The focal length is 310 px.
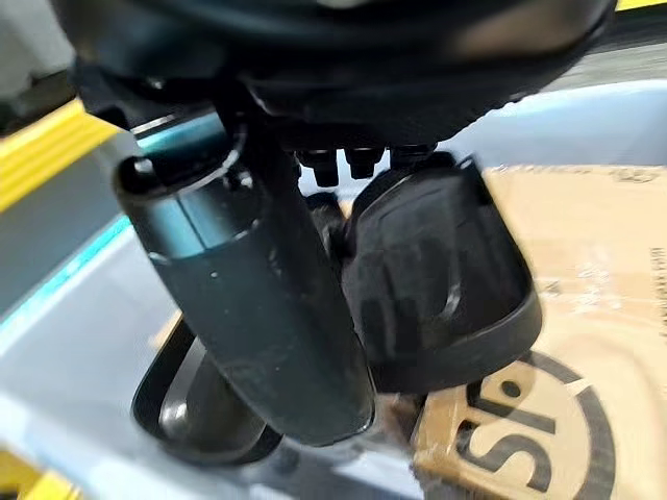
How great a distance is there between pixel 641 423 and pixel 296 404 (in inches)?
5.83

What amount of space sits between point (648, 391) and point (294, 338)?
165mm

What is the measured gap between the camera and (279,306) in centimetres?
6.1

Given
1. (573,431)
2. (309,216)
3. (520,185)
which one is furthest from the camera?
(520,185)

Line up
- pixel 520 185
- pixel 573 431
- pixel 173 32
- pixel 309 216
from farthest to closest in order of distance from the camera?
1. pixel 520 185
2. pixel 573 431
3. pixel 309 216
4. pixel 173 32

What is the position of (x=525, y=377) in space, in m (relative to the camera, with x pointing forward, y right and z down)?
(0.158, 0.097, 0.060)

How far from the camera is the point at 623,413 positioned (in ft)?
0.43

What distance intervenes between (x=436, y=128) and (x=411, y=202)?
0.837 ft

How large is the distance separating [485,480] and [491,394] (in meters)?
0.04

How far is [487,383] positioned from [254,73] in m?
0.17

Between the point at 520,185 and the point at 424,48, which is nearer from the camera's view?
the point at 424,48

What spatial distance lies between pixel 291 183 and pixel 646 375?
0.589 ft

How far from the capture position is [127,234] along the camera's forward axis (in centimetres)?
35.4

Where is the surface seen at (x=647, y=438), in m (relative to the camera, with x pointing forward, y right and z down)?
(0.123, 0.125, 0.072)

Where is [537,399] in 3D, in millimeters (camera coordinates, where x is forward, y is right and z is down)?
(150, 97, 67)

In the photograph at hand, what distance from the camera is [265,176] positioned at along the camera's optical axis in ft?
0.19

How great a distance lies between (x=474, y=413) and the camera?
15.6 cm

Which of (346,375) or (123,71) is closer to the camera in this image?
(123,71)

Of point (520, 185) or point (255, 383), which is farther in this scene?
point (520, 185)

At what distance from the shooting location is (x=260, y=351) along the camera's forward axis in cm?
6.6

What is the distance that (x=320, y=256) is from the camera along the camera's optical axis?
2.72 inches

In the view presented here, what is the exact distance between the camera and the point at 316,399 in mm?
76

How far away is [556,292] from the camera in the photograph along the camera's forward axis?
188mm
